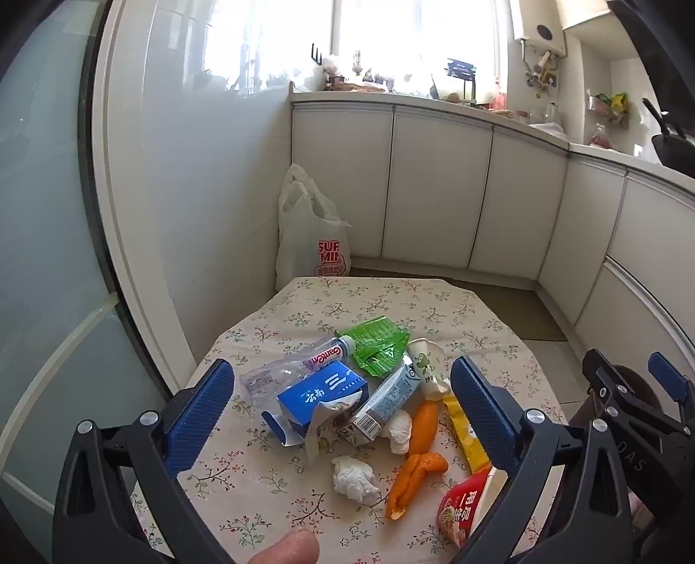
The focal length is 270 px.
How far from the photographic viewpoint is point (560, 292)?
86.8 cm

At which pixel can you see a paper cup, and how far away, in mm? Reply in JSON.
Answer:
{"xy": [428, 358], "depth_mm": 352}

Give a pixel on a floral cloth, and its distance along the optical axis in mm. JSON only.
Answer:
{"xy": [304, 321], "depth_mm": 502}

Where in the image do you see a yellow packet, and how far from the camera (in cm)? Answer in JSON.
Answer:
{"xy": [465, 434], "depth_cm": 28.3}

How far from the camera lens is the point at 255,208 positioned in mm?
783

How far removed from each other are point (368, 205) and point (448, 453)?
945 millimetres

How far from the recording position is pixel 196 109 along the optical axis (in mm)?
408

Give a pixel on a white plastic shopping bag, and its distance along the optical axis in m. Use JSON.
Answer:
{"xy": [311, 234], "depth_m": 0.923}

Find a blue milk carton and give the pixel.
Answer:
[317,397]

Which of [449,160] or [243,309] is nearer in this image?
[243,309]

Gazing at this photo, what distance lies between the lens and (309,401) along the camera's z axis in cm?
30.3

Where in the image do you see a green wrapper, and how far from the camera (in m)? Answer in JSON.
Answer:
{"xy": [378, 347], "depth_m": 0.423}

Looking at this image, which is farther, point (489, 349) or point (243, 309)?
point (243, 309)

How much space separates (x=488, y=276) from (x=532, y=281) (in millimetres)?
262

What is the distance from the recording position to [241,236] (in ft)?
2.401

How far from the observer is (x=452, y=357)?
1.406 feet

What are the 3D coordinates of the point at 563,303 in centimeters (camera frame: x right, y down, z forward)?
(93.1, 7.1, 84.4)

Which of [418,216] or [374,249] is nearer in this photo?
[418,216]

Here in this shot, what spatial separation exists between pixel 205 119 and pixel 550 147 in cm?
124.1

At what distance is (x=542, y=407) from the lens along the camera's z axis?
0.316 m

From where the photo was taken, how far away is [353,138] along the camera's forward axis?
3.004 feet

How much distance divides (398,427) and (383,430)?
19mm

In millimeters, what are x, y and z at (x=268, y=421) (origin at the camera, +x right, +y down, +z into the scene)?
(-88, 161, 284)
